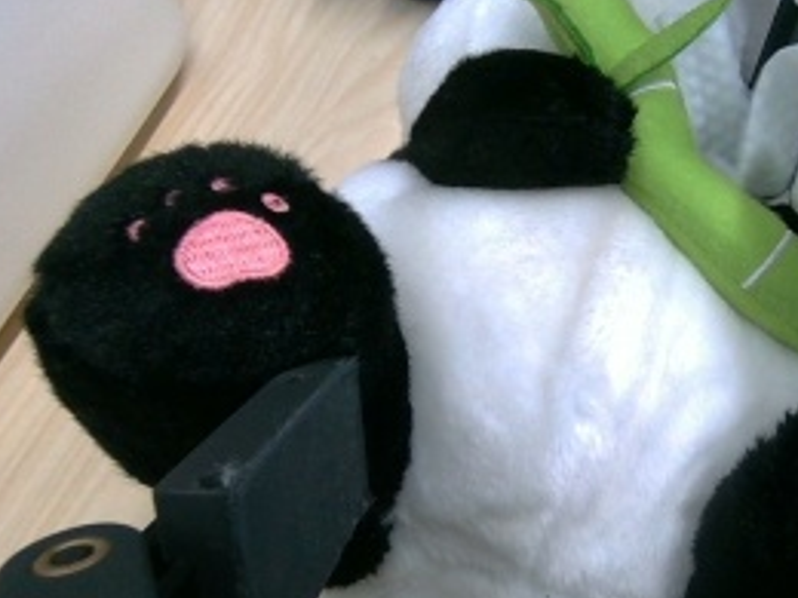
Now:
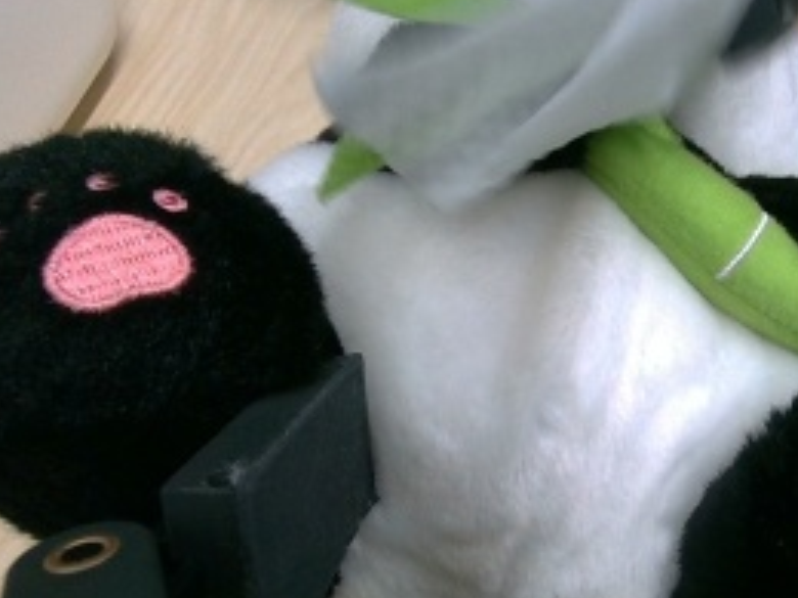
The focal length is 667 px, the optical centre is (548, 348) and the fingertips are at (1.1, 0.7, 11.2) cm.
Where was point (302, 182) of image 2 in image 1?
[380, 194]
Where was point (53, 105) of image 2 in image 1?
[128, 117]
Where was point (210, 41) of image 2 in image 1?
[268, 61]
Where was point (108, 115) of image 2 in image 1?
[174, 127]
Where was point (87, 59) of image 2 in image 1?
[160, 74]
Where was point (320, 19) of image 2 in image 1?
[374, 44]
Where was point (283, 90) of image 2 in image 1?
[337, 109]
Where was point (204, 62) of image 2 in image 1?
[263, 81]
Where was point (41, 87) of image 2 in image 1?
[121, 97]
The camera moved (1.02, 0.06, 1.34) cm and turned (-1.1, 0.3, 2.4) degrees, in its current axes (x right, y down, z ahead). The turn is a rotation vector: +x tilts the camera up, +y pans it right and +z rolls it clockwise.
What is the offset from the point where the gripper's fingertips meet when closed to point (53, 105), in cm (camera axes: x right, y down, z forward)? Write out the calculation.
Match in image 1: (128, 117)
Lens distortion: small
Corrected for the turn = (128, 117) rotated by (1.1, -0.3, -2.4) degrees = (111, 120)
Parallax in x = 111 - 53 = 58 px
Pixels from centre = 111 - 548 = -437 px
Depth = (focal length · move right - pixels from centre · move ahead) / parallax = (667 · 1.02 - (-437) · 1.34) / 58 = (680.34 - (-585.58)) / 58 = 1265.92 / 58 = 21.8 cm
Right of the camera ≈ -16.4 cm
Down from the camera ≈ -8.1 cm
From the fingertips = (right, down, depth) - fingertips = (-16.4, -8.1, 21.8) - (1.1, 0.7, 11.2) = (-17.5, -8.8, 10.6) cm
Between the fingers? no
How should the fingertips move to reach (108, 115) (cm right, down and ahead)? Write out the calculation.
Match in image 1: (174, 127)
Lens distortion: small
Corrected for the turn = (174, 127) rotated by (1.1, -0.3, -2.4) degrees = (158, 128)
Parallax in x = 158 - 108 = 50 px
Pixels from centre = 158 - 548 = -390 px
Depth = (focal length · move right - pixels from centre · move ahead) / parallax = (667 · 1.02 - (-390) · 1.34) / 50 = (680.34 - (-522.6)) / 50 = 1202.94 / 50 = 24.1 cm
Right of the camera ≈ -16.1 cm
Down from the camera ≈ -8.5 cm
From the fingertips = (right, down, depth) - fingertips = (-16.1, -8.5, 24.1) - (1.1, 0.7, 11.2) = (-17.2, -9.2, 12.9) cm
Between the fingers? no
